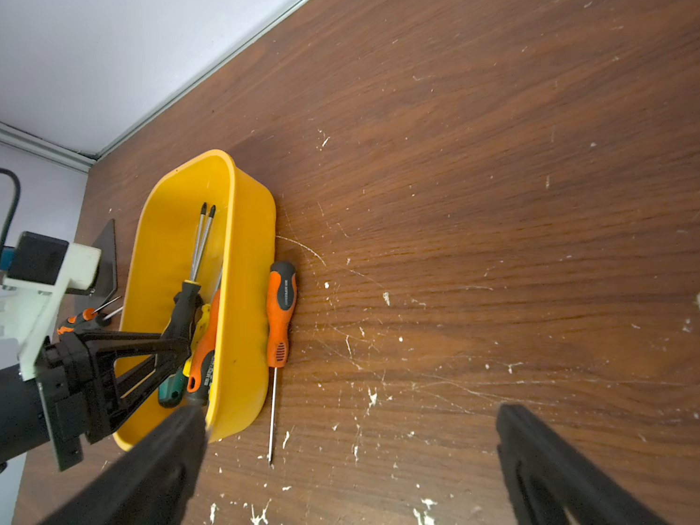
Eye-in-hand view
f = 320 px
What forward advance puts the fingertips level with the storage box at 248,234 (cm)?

19.2

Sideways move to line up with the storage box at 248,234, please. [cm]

left: 8.1

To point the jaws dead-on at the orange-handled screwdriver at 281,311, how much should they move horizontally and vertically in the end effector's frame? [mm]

left: 50, down: 83

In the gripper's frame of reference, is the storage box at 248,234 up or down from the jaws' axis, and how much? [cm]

down: 3.0

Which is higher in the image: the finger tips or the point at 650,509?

the finger tips

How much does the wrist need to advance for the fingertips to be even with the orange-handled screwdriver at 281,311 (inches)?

6.2

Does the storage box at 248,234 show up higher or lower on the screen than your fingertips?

higher

